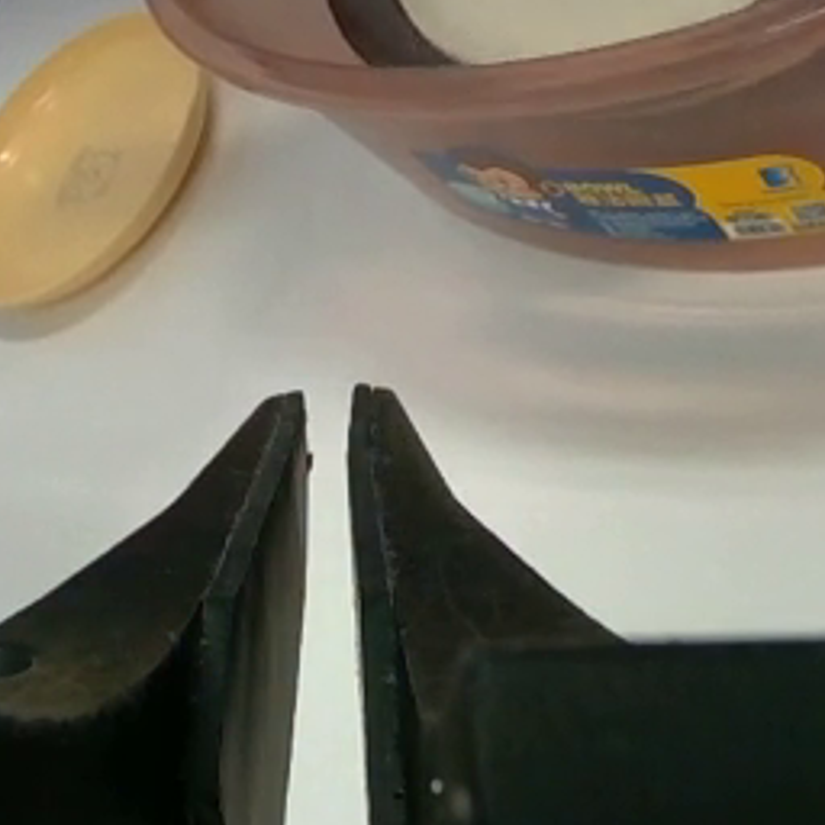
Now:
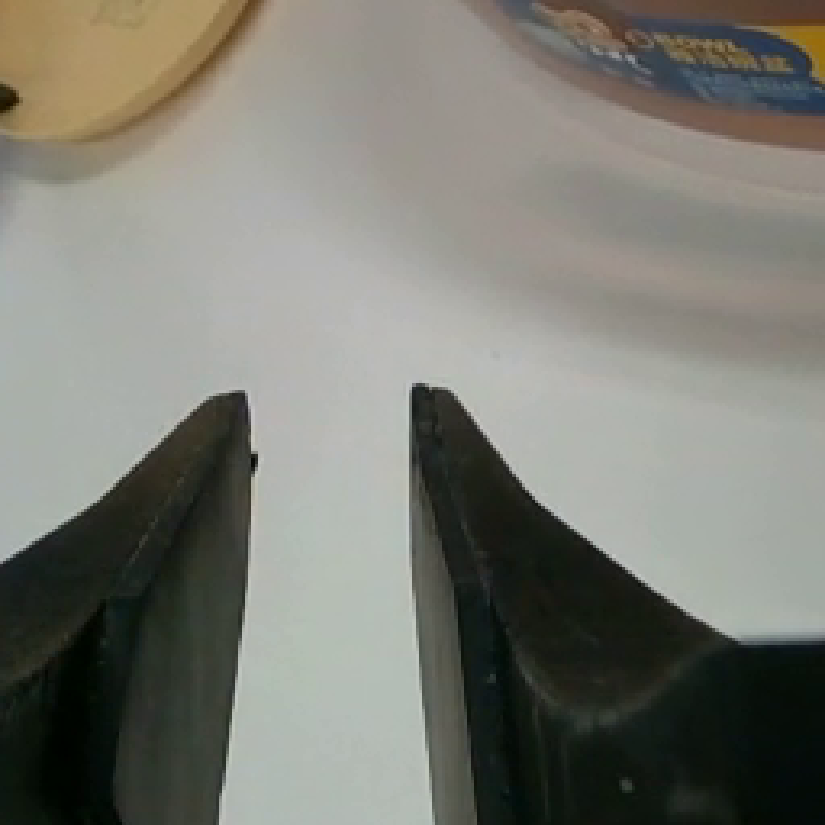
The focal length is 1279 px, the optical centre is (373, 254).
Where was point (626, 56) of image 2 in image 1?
[542, 203]
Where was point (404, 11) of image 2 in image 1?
[341, 180]
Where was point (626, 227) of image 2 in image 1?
[556, 351]
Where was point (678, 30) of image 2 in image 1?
[582, 178]
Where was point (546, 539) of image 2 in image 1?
on the gripper
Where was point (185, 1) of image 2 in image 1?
[138, 185]
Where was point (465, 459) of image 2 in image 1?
on the gripper
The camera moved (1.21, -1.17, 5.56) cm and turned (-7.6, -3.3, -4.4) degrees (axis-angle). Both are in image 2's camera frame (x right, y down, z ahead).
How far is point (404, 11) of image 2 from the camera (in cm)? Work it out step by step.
Same point in image 1: (341, 180)
Lens distortion: small
Without the rotation = (341, 180) rotated by (7.6, 3.3, 4.4) degrees = (427, 8)
Shift in x = 427 − 404 = 23 px
Pixels from centre = 427 − 373 = 54 px
Depth = (focal length × move right − pixels from centre × move ahead) ÷ shift = (1279 × 1.21 − 54 × 5.56) ÷ 23 = (1547.59 − 300.24) ÷ 23 = 1247.35 ÷ 23 = 54.2 cm
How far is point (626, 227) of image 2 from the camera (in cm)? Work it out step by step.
Same point in image 1: (556, 351)
Lens distortion: small
Without the rotation = (556, 351) rotated by (7.6, 3.3, 4.4) degrees = (630, 198)
Shift in y = 198 − 227 = -29 px
Pixels from centre = 198 − 254 = -56 px
Depth = (focal length × move down − pixels from centre × move ahead) ÷ shift = (1279 × (-1.17) − (-56) × 5.56) ÷ (-29) = (-1496.43 − (-311.36)) ÷ (-29) = -1185.07 ÷ (-29) = 40.9 cm
